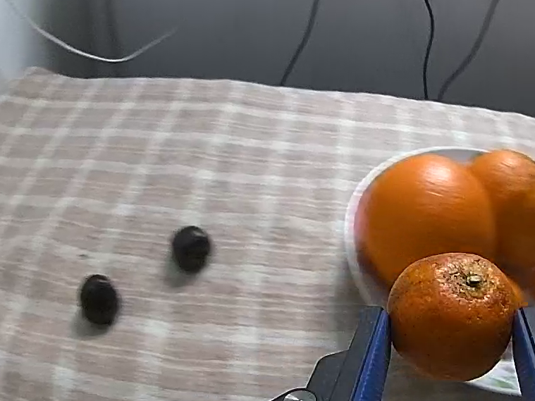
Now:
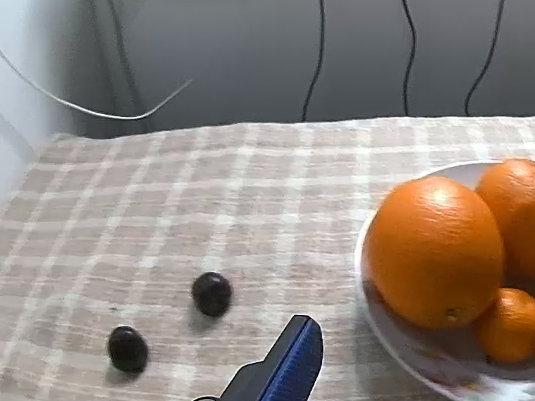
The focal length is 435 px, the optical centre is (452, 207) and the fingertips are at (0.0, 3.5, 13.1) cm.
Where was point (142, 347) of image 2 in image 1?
[115, 299]
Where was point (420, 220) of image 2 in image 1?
[426, 193]
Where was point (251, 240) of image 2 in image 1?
[233, 198]
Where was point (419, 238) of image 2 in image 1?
[424, 211]
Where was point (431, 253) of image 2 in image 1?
[434, 228]
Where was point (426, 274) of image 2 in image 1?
[427, 247]
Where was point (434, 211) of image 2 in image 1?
[440, 187]
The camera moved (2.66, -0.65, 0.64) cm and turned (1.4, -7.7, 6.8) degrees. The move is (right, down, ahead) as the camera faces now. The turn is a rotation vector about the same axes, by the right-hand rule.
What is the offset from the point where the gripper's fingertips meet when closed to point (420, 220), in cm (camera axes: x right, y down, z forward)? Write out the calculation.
Match in image 1: (426, 193)
Lens distortion: small
Corrected for the turn = (426, 193) rotated by (-1.4, 7.7, -6.8) degrees = (484, 203)
Shift in x = 484 - 420 = 64 px
Pixels from centre = 484 - 452 = 32 px
Depth = (focal length · move right - pixels from centre · move ahead) / shift = (435 · 2.66 - 32 · 0.64) / 64 = (1157.1 - 20.48) / 64 = 1136.62 / 64 = 17.8 cm
Right of the camera = (x - centre x) · depth / focal length = (420 - 452) · 17.8 / 435 = -1.3 cm
Down from the camera = (y - centre y) · depth / focal length = (220 - 207) · 17.8 / 435 = 0.5 cm
From the fingertips = (right, down, depth) - fingertips = (-1.3, 0.5, 17.8) - (0.0, 3.5, 13.1) = (-1.3, -3.0, 4.7) cm
Would the fingertips close on that exact spot? no
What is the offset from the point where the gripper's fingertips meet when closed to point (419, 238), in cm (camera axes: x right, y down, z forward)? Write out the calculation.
Match in image 1: (424, 211)
Lens distortion: small
Corrected for the turn = (424, 211) rotated by (-1.4, 7.7, -6.8) degrees = (484, 221)
Shift in x = 484 - 419 = 65 px
Pixels from centre = 484 - 452 = 32 px
Depth = (focal length · move right - pixels from centre · move ahead) / shift = (435 · 2.66 - 32 · 0.64) / 65 = (1157.1 - 20.48) / 65 = 1136.62 / 65 = 17.5 cm
Right of the camera = (x - centre x) · depth / focal length = (419 - 452) · 17.5 / 435 = -1.3 cm
Down from the camera = (y - centre y) · depth / focal length = (238 - 207) · 17.5 / 435 = 1.2 cm
From the fingertips = (right, down, depth) - fingertips = (-1.3, 1.2, 17.5) - (0.0, 3.5, 13.1) = (-1.3, -2.3, 4.4) cm
Would the fingertips close on that exact spot? no
